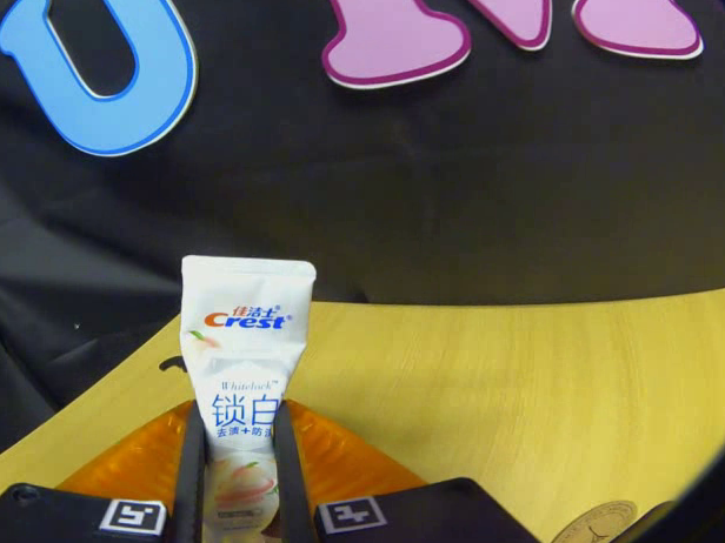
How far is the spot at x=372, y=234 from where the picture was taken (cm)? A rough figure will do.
The spot at x=372, y=234 sits about 42 centimetres away.
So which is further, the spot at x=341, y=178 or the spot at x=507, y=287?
It's the spot at x=507, y=287.
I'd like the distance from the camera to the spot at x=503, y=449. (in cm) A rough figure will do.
It's about 31 centimetres away.
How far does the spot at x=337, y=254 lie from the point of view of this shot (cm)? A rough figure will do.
Looks like 46 centimetres.
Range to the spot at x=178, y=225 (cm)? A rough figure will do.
Its depth is about 47 centimetres.
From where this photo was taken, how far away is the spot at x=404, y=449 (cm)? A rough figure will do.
33 centimetres or so.
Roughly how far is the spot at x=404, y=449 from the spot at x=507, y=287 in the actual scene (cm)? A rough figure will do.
My estimate is 24 centimetres.
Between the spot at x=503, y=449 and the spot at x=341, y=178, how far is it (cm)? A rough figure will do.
They're about 34 centimetres apart.
